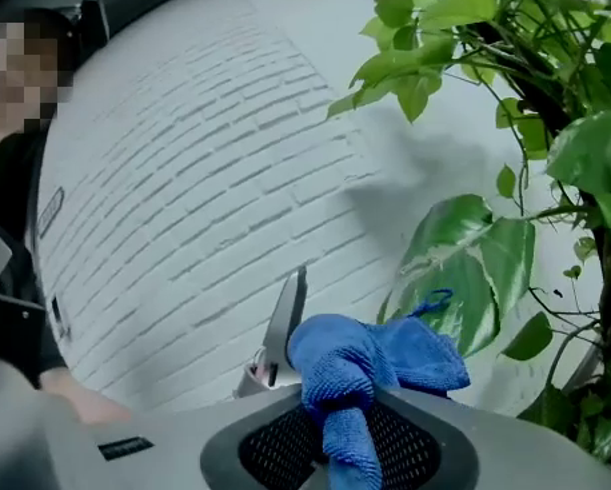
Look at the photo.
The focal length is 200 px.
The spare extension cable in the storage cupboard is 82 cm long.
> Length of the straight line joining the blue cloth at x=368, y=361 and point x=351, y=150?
The blue cloth at x=368, y=361 and point x=351, y=150 are 21.9 in apart.
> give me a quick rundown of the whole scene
A wide-angle wrist view shows a white brick-patterned wall, with a leafy green plant down the right side. A knotted blue cloth sits at the bottom centre by the grey and black gripper hardware. Part of a person in dark clothing is at the left edge, with the face pixelated.
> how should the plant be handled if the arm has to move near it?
gently, without pulling or bending the stems
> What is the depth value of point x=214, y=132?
The z-distance from the camera to point x=214, y=132 is 22.9 in.
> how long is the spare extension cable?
82 cm
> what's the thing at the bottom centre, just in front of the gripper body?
a knotted blue cloth
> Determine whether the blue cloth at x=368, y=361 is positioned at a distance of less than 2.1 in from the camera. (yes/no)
no
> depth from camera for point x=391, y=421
Measured from the camera, point x=391, y=421 is 2.3 in away.
